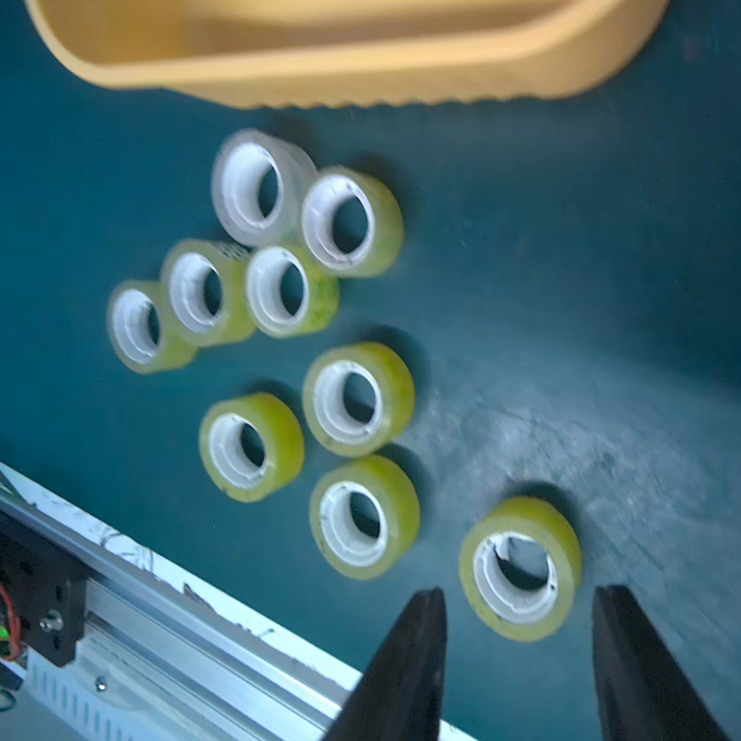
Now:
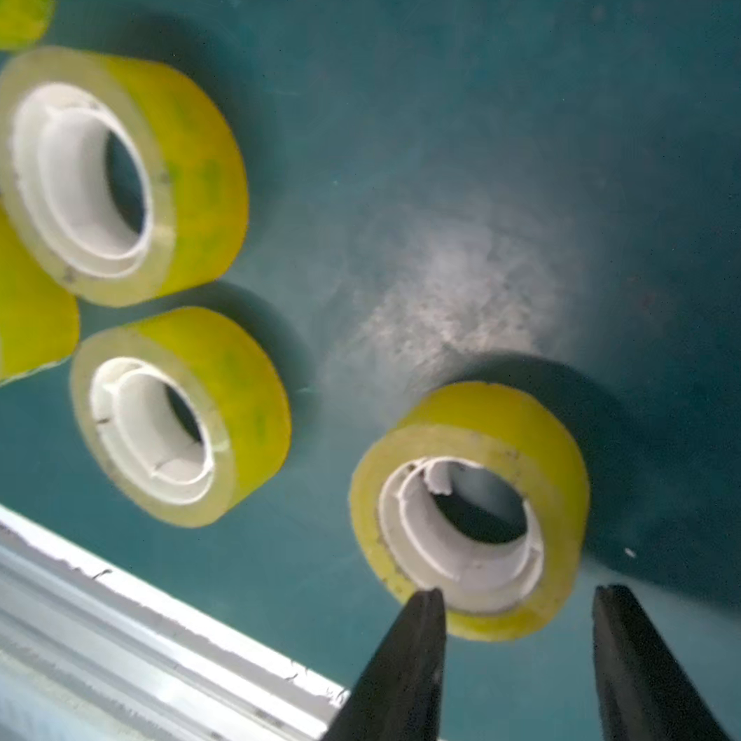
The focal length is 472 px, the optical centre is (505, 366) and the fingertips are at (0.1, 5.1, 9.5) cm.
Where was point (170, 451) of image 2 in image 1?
[353, 536]
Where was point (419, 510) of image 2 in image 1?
[492, 566]
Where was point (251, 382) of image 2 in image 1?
[405, 496]
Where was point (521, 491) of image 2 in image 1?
[546, 550]
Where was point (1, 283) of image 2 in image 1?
[282, 441]
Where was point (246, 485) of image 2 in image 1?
[397, 554]
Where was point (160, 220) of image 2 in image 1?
[384, 416]
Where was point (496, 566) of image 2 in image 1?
[532, 599]
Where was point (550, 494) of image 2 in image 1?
[560, 552]
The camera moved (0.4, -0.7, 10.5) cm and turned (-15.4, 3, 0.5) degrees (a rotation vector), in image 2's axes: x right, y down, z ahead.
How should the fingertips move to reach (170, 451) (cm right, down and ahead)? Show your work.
Match in image 1: (353, 536)
Lens distortion: small
Corrected for the turn = (353, 536) rotated by (15.4, -3, -0.5) degrees = (336, 405)
Shift in x = 336 - 170 = 166 px
Pixels from centre = 336 - 505 = -169 px
Depth = (focal length * move right - pixels from centre * move ahead) / shift = (472 * 0.4 - (-169) * 10.5) / 166 = (188.8 - (-1774.5)) / 166 = 1963.3 / 166 = 11.8 cm
Right of the camera = (x - centre x) * depth / focal length = (170 - 505) * 11.8 / 472 = -8.4 cm
Down from the camera = (y - centre y) * depth / focal length = (451 - 366) * 11.8 / 472 = 2.1 cm
Offset = (right, down, depth) - fingertips = (-8.4, 2.1, 11.8) - (0.1, 5.1, 9.5) = (-8.5, -3.0, 2.3) cm
Between the fingers? no
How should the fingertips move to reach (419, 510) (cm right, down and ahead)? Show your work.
Match in image 1: (492, 566)
Lens distortion: small, but non-square pixels can throw off triangulation
Depth by eye ≈ 10.3 cm
Right of the camera ≈ -1.9 cm
Down from the camera ≈ 2.9 cm
Offset = (right, down, depth) - fingertips = (-1.9, 2.9, 10.3) - (0.1, 5.1, 9.5) = (-2.0, -2.2, 0.8) cm
Between the fingers? no
